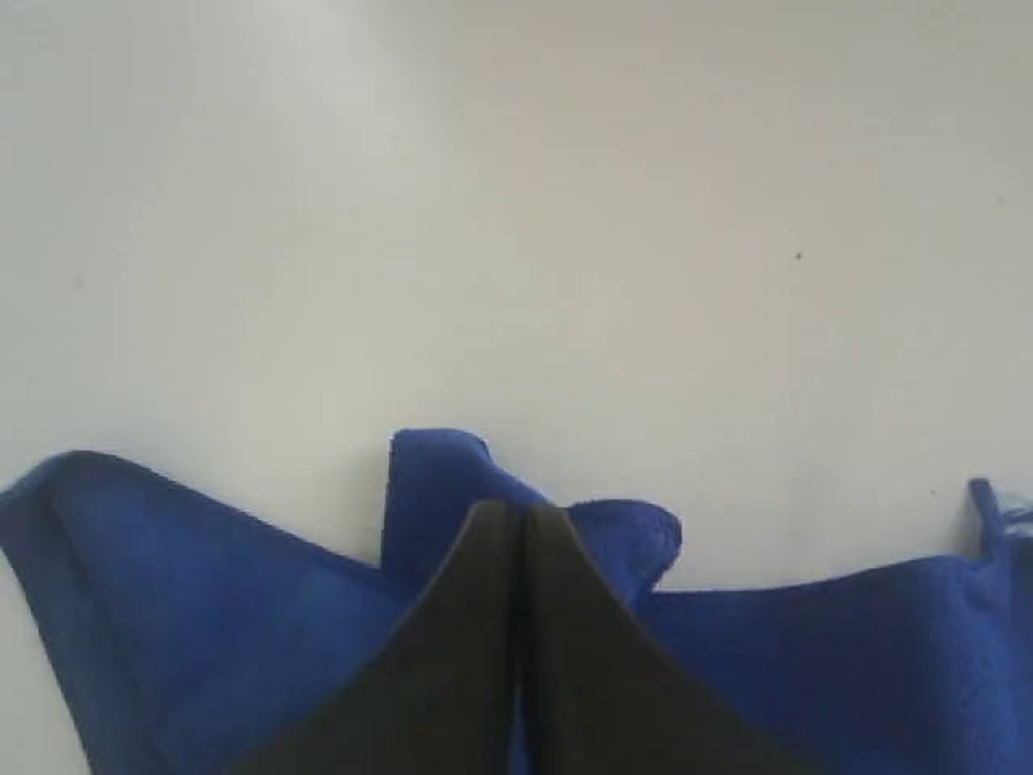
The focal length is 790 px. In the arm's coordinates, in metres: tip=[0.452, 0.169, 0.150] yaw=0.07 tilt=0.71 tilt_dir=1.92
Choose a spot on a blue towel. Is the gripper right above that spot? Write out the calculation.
Blue towel: at (167, 598)
Going straight down, the gripper lands at: (605, 595)
Gap right in the image: about -0.145 m
Gap up in the image: about -0.002 m
Image right, in the arm's axes = (cos(yaw), sin(yaw)) = (cos(0.07), sin(0.07)) = (0.998, 0.070)
Image up, in the arm's axes = (-sin(yaw), cos(yaw)) = (-0.070, 0.998)
Move = gap right * image right + gap up * image up = -0.145 * (0.998, 0.070) + (-0.002) * (-0.070, 0.998) = (-0.145, -0.012) m
Goal = tip + move = (0.452, 0.169) + (-0.145, -0.012) = (0.307, 0.157) m
Length of the move = sqrt((-0.145)^2 + (-0.012)^2) = 0.145 m
Lined up (within 0.02 m)? 0.145 >= 0.02, so no
